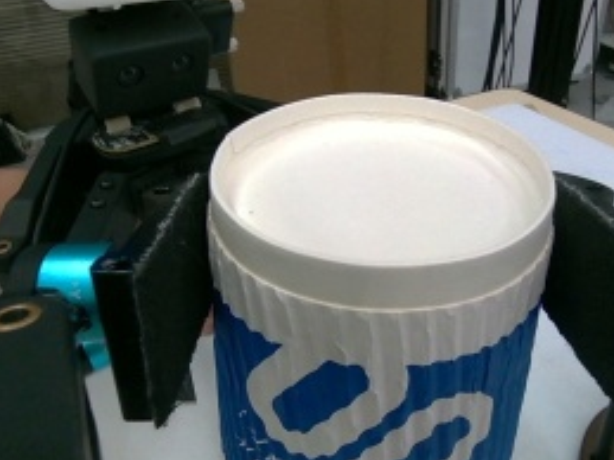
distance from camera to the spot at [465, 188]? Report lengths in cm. 9 centimetres.
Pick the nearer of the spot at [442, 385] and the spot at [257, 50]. The spot at [442, 385].
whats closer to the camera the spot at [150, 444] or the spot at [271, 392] The spot at [271, 392].
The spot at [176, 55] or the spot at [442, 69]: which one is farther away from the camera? The spot at [442, 69].
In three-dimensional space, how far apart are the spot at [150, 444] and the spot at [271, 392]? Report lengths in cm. 22 centimetres.
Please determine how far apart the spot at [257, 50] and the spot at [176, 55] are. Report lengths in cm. 178 centimetres.
